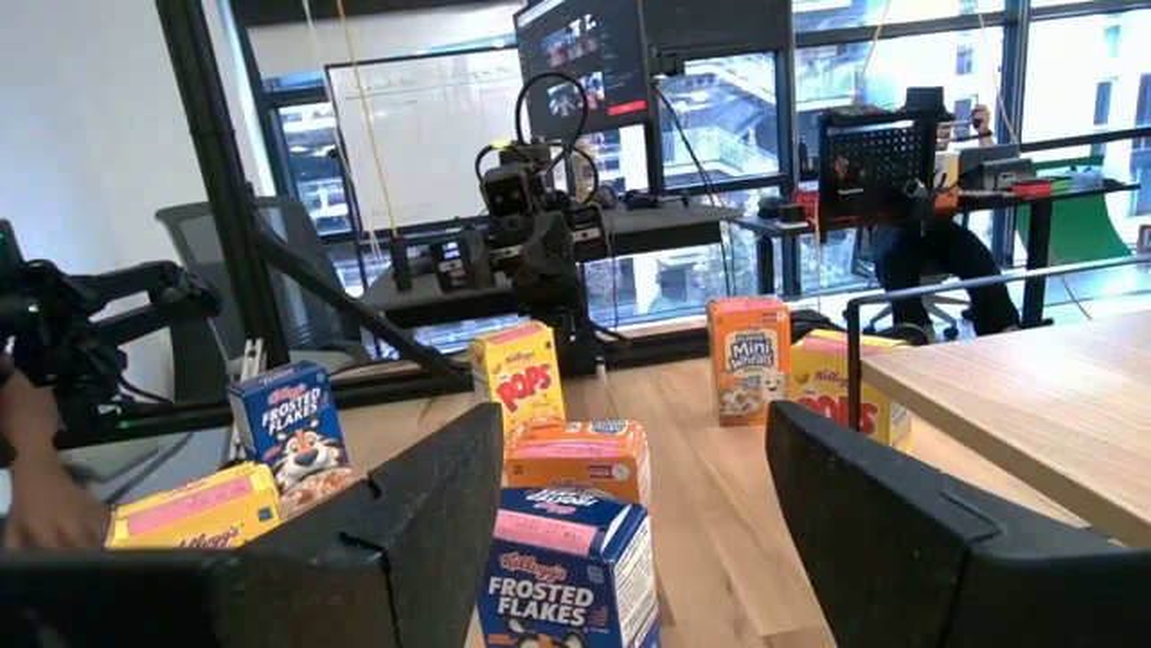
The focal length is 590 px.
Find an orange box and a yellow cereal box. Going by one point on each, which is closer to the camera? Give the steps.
Orange box: pixel (749, 321), depth ≈ 55.4 cm
Yellow cereal box: pixel (218, 512), depth ≈ 29.9 cm
Depths: 29.9 < 55.4
Answer: yellow cereal box
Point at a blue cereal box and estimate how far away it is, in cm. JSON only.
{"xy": [281, 402], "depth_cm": 50.6}
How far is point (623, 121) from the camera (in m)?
1.29
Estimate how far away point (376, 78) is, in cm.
311.9
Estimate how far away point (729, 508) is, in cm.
45.4
